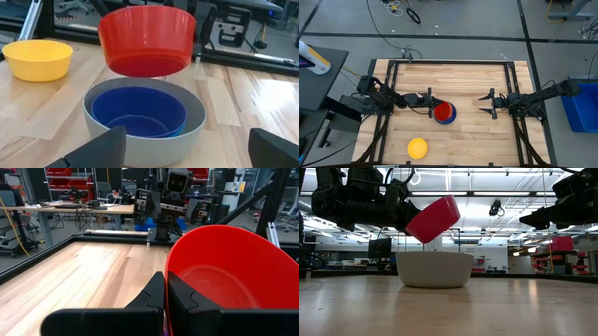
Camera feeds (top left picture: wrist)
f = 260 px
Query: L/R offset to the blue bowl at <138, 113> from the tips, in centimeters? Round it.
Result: 5 cm left to line up with the blue bowl at <138, 113>.
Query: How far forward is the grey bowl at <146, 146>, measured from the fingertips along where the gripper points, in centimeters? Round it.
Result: Roughly 14 cm.
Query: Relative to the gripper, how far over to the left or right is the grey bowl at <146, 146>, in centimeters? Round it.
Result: Close to 3 cm left.
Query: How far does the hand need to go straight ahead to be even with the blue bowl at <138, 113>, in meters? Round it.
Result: About 0.25 m.
